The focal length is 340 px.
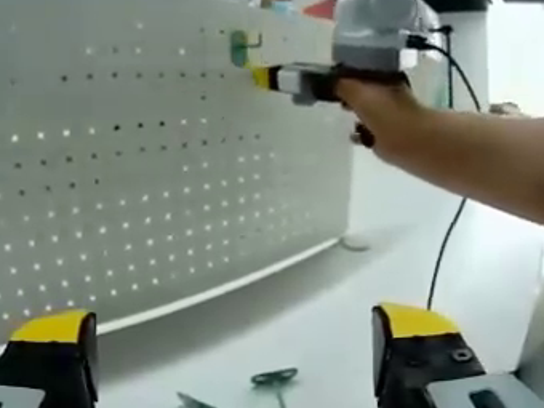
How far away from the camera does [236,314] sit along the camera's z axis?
1.330 feet

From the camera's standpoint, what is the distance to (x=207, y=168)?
15.27 inches

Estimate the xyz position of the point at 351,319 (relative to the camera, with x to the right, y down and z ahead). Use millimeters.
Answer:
(98, 142, 393)

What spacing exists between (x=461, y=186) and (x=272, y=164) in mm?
261

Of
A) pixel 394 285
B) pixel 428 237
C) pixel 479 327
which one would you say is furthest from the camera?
pixel 428 237

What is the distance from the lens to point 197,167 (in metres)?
0.378

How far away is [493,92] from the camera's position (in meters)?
4.058

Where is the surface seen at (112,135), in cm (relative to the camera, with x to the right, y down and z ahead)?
(-15.5, -6.5, 30.2)

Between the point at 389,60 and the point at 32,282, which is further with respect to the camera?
the point at 32,282

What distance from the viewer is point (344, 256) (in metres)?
0.554

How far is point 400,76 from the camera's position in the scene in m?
0.271

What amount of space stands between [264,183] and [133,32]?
0.831ft

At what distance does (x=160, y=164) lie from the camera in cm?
34.6

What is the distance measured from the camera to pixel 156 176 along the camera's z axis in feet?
1.137

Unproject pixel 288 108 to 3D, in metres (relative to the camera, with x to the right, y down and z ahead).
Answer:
(0.024, -0.130, 0.452)

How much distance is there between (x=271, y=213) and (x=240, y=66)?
20.4 cm

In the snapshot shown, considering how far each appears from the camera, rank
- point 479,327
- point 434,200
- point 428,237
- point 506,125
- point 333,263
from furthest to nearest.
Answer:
point 434,200
point 428,237
point 333,263
point 479,327
point 506,125

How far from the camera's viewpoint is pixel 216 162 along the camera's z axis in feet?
1.293

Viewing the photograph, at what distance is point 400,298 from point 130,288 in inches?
13.43

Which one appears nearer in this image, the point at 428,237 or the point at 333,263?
the point at 333,263

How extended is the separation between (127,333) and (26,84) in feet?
0.948

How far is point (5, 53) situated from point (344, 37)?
0.989 ft

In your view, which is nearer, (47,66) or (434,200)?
(47,66)
